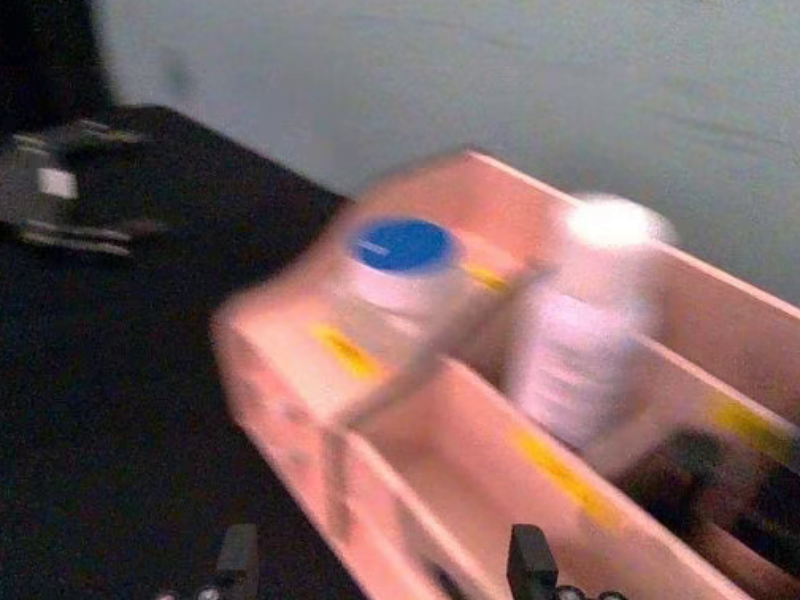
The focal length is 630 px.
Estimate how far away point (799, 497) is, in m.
0.189
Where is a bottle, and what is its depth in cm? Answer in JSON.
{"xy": [583, 318], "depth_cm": 22.2}
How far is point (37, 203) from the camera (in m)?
0.365
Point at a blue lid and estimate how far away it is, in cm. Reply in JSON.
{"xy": [396, 243], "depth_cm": 30.0}
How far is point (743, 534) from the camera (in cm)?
21.0
